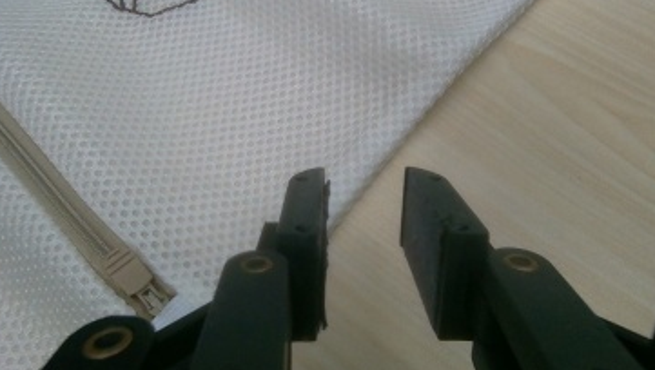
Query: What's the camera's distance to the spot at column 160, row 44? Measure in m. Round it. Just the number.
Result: 0.18
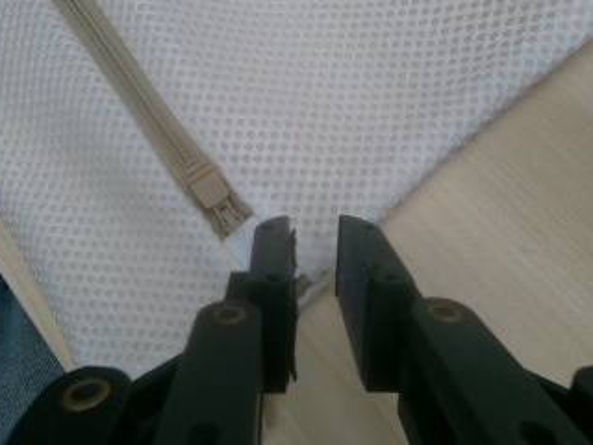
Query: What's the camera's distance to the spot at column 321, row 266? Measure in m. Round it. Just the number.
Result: 0.12
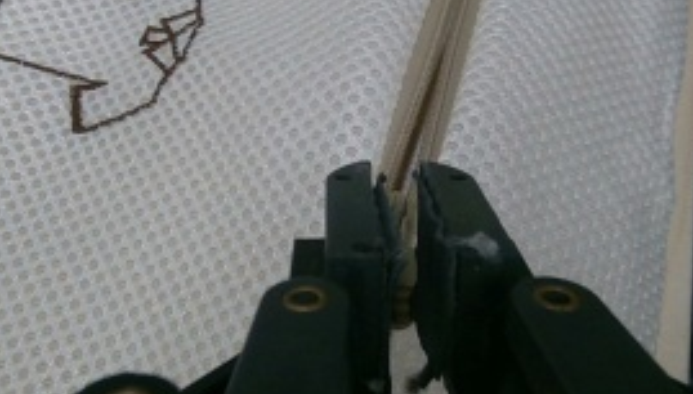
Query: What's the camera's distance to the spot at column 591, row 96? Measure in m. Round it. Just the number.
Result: 0.16
